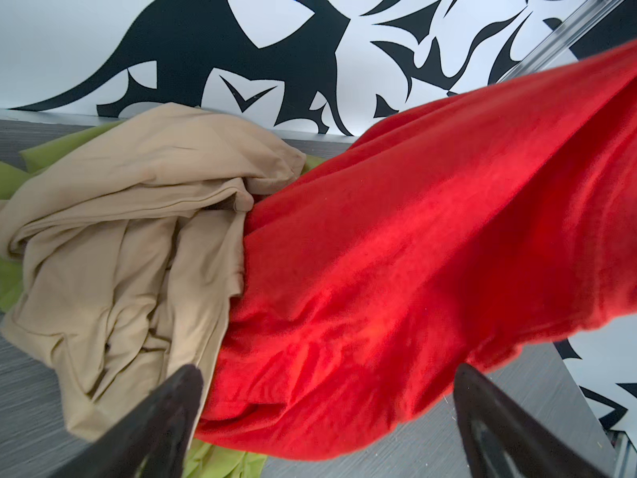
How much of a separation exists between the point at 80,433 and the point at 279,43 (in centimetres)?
42.8

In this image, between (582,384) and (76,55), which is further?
(582,384)

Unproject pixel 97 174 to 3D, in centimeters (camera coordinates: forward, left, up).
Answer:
(21.6, 17.7, 4.9)

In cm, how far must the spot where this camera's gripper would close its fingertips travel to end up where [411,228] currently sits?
8.4

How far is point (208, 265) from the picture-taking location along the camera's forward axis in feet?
0.777

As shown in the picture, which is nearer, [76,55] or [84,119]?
[76,55]

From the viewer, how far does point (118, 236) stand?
0.708 ft

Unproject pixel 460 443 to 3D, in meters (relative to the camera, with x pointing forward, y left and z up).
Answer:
(0.375, -0.196, -0.263)

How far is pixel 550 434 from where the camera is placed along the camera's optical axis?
64 mm

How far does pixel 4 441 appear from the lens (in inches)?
7.84

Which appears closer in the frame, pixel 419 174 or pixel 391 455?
pixel 419 174

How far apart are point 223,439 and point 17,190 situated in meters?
0.223

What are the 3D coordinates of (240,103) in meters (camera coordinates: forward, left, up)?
(0.416, 0.122, 0.200)

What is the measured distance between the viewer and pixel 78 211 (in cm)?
20.4

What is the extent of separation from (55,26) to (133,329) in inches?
11.70

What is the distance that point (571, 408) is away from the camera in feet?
1.718

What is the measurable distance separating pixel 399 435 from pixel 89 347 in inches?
13.35

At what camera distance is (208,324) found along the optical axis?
21.2 centimetres

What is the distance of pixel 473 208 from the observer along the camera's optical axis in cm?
13.1

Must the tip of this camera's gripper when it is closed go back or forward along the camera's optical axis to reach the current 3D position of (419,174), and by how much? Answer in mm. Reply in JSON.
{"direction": "forward", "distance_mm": 39}

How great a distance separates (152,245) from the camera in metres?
0.229

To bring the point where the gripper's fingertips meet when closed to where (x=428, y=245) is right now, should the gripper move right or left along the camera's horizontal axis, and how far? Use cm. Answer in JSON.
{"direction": "right", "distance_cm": 5.8}

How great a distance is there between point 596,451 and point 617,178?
0.686 meters

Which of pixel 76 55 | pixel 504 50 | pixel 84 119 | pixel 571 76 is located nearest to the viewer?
pixel 571 76

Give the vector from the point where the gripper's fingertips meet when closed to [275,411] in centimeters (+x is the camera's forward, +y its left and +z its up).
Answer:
(8.6, 2.9, -6.0)

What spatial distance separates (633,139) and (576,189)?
0.025 m

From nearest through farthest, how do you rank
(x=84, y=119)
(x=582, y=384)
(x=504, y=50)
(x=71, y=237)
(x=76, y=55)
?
(x=71, y=237), (x=76, y=55), (x=84, y=119), (x=504, y=50), (x=582, y=384)
